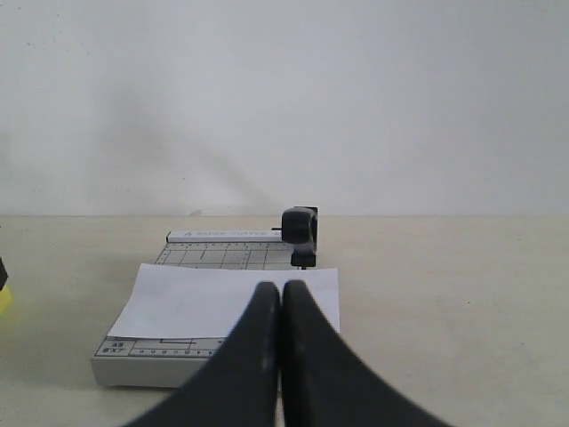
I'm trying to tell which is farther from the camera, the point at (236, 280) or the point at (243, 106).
The point at (243, 106).
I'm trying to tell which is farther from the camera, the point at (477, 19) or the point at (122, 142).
The point at (122, 142).
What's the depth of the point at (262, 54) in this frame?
About 0.607 m.
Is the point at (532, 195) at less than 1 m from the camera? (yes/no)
Yes.
